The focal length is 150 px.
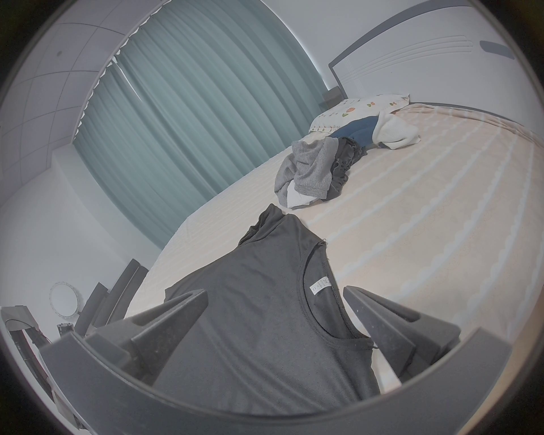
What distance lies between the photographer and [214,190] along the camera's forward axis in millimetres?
1710

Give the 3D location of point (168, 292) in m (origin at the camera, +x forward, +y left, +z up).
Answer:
(0.453, 0.393, -0.287)

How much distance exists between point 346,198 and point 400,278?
21.9cm

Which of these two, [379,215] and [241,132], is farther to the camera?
[241,132]

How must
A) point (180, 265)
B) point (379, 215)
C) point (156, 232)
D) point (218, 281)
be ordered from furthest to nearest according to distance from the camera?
point (156, 232)
point (180, 265)
point (218, 281)
point (379, 215)

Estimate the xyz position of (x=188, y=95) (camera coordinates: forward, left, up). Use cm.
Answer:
(111.1, 85.4, 125.5)

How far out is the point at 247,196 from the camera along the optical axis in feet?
2.51

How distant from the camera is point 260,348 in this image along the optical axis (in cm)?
17.7

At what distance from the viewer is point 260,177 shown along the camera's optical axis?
0.91 m

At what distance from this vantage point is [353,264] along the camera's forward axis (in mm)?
207

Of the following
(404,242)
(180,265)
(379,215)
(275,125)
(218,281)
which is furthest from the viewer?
(275,125)

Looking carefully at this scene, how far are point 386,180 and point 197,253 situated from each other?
0.71m

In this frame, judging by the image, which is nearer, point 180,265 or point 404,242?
point 404,242

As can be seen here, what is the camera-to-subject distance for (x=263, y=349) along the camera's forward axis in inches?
6.84

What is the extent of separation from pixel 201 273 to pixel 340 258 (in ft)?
1.38

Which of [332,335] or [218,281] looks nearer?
[332,335]

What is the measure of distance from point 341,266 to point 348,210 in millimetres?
134

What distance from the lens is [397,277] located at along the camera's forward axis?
0.15 meters

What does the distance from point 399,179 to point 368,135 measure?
207 mm

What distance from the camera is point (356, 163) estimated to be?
411 mm

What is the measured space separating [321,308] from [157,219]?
2.51 meters

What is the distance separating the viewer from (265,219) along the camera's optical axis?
1.466 feet

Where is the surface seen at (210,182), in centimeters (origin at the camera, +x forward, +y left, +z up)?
(165.6, 72.7, 42.1)
